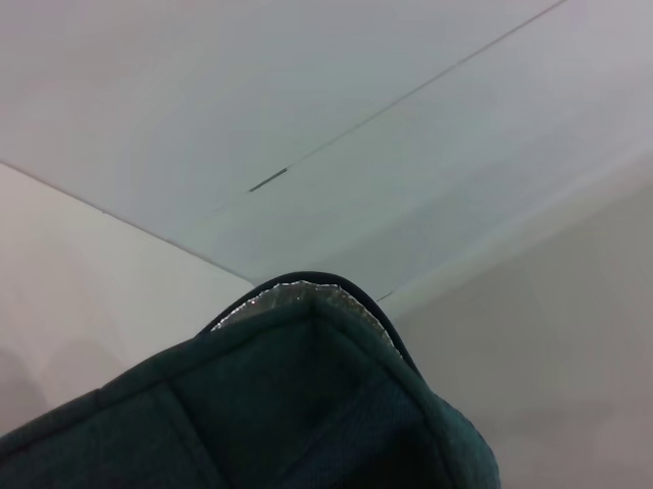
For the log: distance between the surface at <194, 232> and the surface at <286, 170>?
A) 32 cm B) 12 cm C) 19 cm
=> B) 12 cm
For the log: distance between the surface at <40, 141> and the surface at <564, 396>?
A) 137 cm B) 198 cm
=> A) 137 cm
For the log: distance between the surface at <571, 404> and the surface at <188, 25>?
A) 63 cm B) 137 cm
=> B) 137 cm
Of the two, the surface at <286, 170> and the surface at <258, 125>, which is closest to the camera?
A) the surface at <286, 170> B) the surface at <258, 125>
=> B) the surface at <258, 125>
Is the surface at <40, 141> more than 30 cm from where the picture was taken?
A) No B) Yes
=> B) Yes
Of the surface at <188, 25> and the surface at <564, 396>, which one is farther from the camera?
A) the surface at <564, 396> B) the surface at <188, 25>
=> A) the surface at <564, 396>
